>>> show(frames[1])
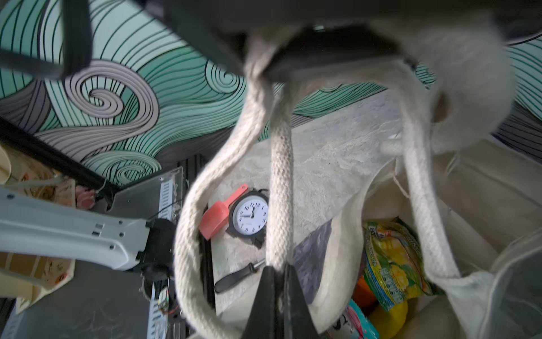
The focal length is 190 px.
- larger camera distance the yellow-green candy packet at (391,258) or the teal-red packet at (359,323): The yellow-green candy packet
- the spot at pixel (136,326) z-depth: 38.7 centimeters
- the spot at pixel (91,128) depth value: 47.5 centimeters
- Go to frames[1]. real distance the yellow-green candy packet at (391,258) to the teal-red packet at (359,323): 10.4 centimeters
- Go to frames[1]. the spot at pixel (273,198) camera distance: 9.7 centimeters
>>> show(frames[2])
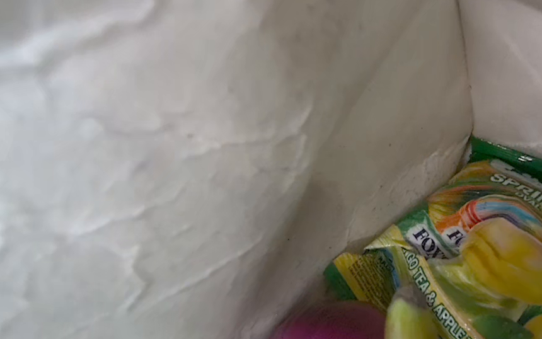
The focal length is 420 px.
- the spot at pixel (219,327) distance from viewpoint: 11.7 centimeters
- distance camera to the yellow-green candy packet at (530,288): 14.7 centimeters
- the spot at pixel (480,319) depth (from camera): 14.9 centimeters
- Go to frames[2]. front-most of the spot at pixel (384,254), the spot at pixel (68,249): The spot at pixel (68,249)
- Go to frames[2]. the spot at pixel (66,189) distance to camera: 7.0 centimeters
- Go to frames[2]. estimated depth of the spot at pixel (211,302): 10.6 centimeters
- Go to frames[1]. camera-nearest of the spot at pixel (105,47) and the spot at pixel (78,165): The spot at pixel (105,47)
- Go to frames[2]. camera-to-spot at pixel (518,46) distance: 13.2 centimeters
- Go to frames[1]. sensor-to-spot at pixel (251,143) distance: 8.7 centimeters
